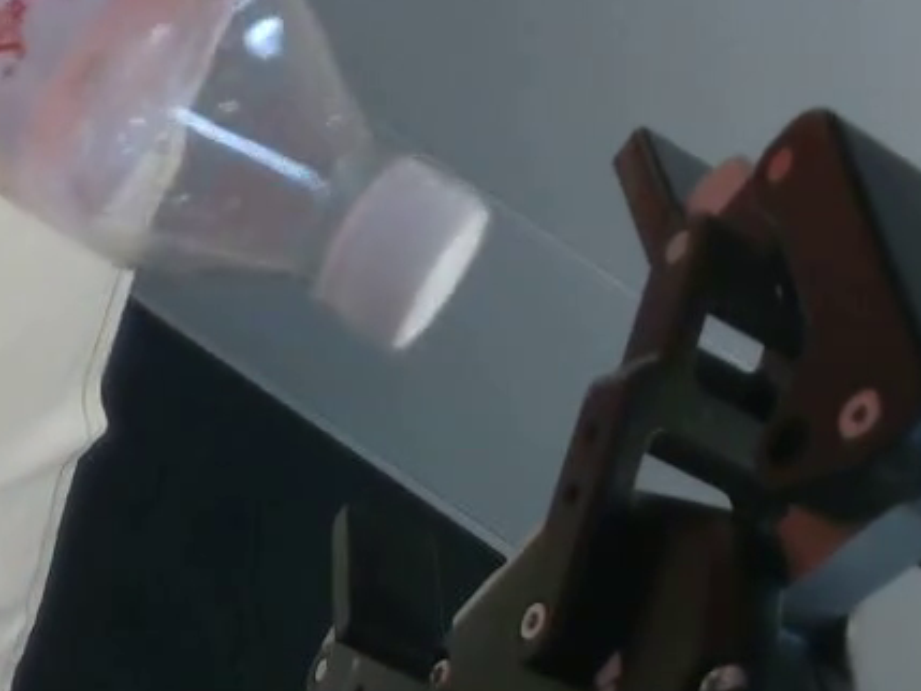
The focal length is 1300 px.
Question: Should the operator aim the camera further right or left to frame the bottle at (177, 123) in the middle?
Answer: Left

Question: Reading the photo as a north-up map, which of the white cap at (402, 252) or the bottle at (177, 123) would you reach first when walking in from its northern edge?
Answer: The bottle

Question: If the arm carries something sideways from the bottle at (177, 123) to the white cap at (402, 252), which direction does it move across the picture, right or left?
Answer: Right

